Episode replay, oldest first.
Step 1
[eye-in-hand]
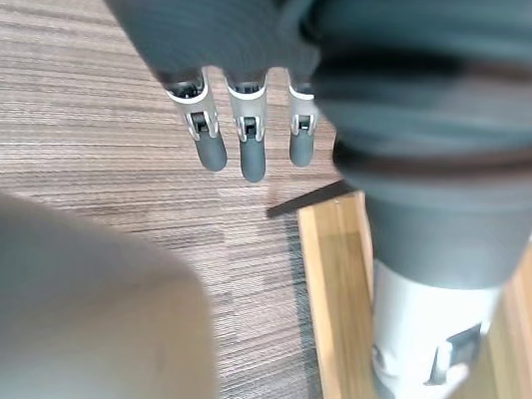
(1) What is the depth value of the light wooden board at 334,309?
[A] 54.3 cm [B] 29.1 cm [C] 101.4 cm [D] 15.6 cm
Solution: A
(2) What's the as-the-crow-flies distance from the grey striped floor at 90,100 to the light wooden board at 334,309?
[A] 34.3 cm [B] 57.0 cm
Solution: B
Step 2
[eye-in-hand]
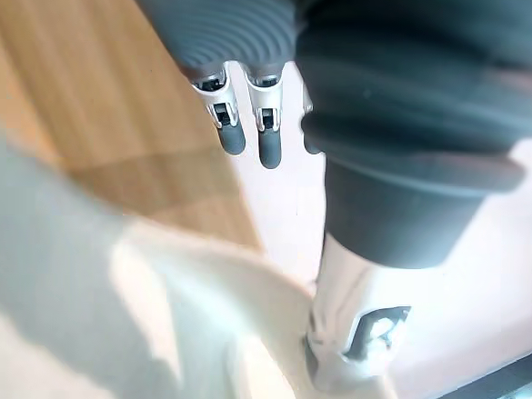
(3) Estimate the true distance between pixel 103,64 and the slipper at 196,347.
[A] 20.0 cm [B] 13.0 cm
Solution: B
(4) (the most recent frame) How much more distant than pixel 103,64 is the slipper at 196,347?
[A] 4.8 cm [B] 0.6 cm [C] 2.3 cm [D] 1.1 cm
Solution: C
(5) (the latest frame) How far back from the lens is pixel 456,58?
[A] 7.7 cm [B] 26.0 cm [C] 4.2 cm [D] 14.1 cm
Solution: C
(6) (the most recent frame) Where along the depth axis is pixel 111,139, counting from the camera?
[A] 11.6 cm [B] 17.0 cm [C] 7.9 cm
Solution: A
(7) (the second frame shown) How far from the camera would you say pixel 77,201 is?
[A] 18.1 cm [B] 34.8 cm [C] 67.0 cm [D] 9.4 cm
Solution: D
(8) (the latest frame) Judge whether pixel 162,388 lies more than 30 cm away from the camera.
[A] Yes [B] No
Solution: B
